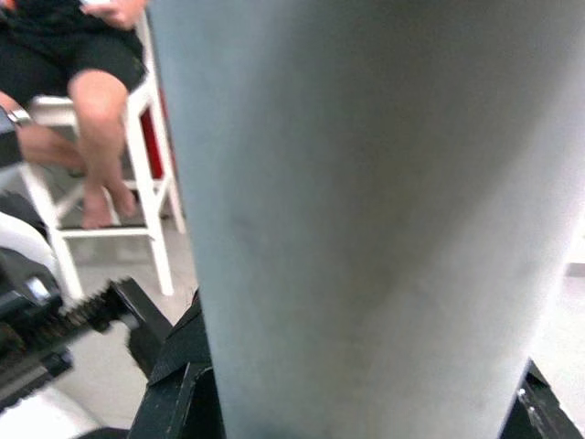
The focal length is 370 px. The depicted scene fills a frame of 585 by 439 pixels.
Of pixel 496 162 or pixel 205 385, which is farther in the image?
pixel 205 385

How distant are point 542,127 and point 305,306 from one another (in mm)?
36

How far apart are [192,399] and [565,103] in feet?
0.216

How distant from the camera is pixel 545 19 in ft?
0.129

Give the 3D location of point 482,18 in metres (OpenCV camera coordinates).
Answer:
(0.020, -0.020, 0.038)

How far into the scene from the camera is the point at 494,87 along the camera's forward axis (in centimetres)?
4.0

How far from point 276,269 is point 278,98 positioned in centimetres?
2.2

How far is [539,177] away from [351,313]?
0.029 meters

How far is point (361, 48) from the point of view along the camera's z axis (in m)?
0.040

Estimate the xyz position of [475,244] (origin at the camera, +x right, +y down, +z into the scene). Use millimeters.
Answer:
(23, 4, 47)

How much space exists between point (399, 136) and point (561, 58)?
0.76 inches

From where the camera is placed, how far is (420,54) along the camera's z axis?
3.9cm

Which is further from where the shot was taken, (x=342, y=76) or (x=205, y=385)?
(x=205, y=385)

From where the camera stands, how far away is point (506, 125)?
0.042 meters

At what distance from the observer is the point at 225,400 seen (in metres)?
0.061

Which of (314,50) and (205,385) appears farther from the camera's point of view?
(205,385)

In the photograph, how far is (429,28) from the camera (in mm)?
39

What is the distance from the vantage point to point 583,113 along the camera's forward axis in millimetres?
42

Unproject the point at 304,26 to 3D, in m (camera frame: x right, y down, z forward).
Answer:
(0.001, -0.020, 0.040)

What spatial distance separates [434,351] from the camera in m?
0.053
